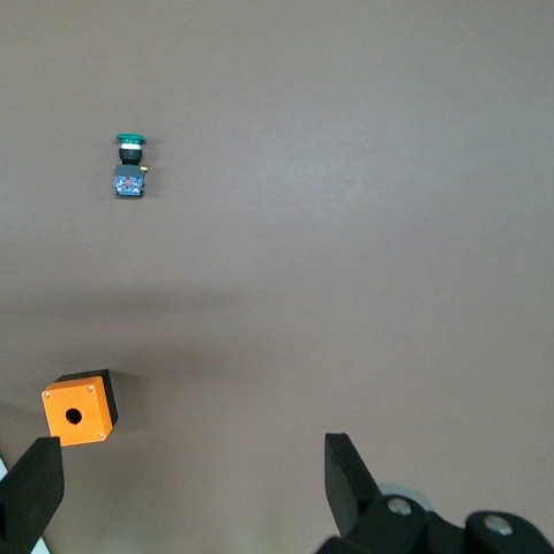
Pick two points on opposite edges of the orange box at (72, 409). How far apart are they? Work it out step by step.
Physical span ≈ 9.0 cm
Edges: (47, 414), (115, 403)
Span in pixels = √((115 − 47)² + (414 − 403)²) = 69 px
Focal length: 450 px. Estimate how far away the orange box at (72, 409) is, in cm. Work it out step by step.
Depth = focal length × physical span / span in pixels = 450 × 9.0 / 69 = 58.7 cm
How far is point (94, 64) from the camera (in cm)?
58.1
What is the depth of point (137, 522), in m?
0.665
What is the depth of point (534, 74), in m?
0.560
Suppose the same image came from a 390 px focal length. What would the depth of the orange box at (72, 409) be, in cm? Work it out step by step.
Depth = focal length × physical span / span in pixels = 390 × 9.0 / 69 = 50.9 cm
